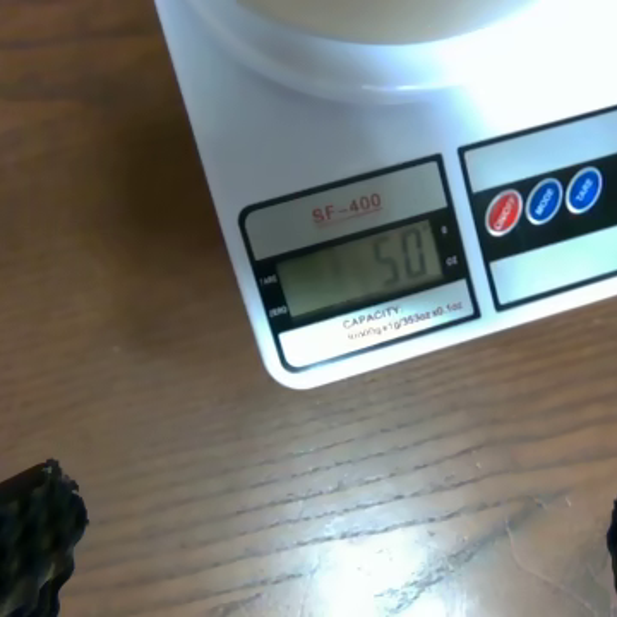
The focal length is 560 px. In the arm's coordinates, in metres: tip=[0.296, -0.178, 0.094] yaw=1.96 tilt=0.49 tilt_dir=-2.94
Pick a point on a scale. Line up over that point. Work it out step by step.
Scale: at (439, 172)
Going straight down, the gripper lands at: (319, 413)
Error right in the image ≈ 0.036 m
Error up in the image ≈ 0.080 m
Image right, in the arm's axes = (cos(yaw), sin(yaw)) = (cos(1.96), sin(1.96)) = (-0.379, 0.925)
Image up, in the arm's axes = (-sin(yaw), cos(yaw)) = (-0.925, -0.379)
Move = error right × image right + error up × image up = 0.036 × (-0.379, 0.925) + 0.080 × (-0.925, -0.379) = (-0.088, 0.003) m
Goal = tip + move = (0.296, -0.178) + (-0.088, 0.003) = (0.208, -0.175) m
Distance to move = √((-0.088)² + 0.003²) = 0.088 m
Lined up before moving (within 0.02 m)? 0.088 ≥ 0.02, so no
